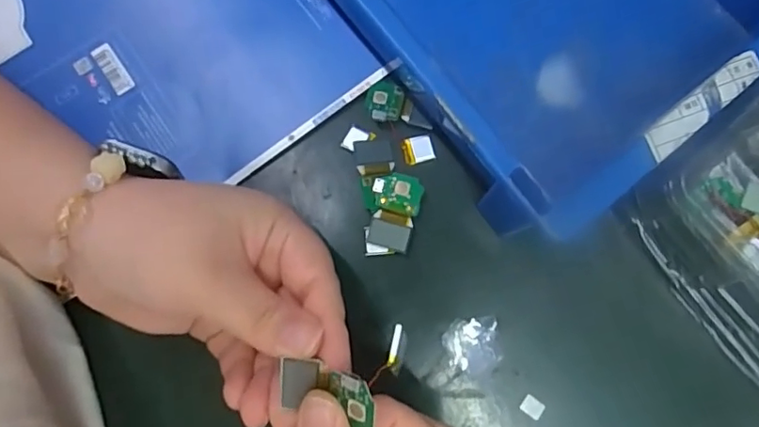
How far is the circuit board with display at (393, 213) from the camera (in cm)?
28.8
